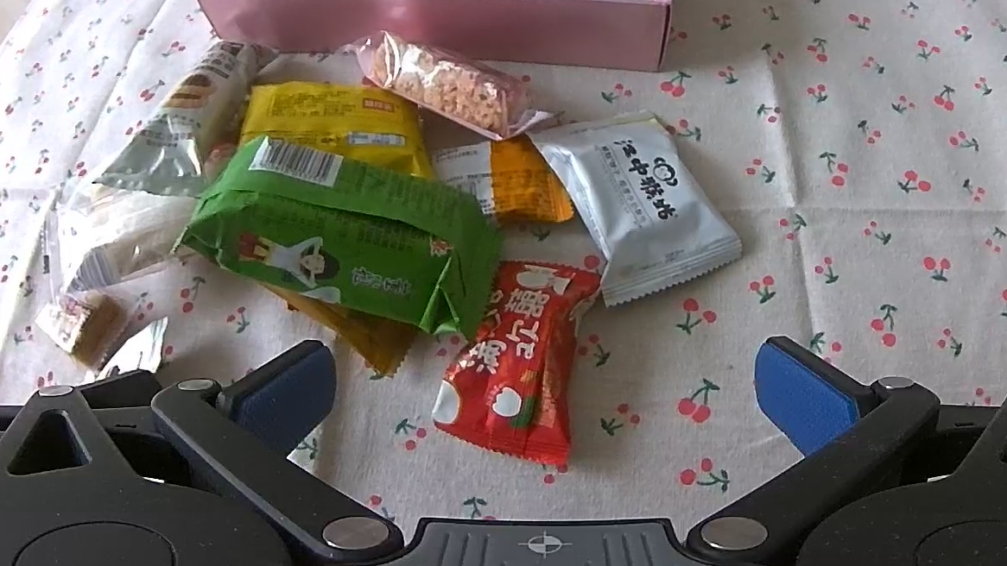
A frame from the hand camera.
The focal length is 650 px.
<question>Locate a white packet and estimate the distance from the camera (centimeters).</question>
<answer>(645, 204), 25 cm</answer>
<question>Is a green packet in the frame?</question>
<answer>yep</answer>
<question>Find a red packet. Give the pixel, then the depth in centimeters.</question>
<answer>(520, 363), 21 cm</answer>
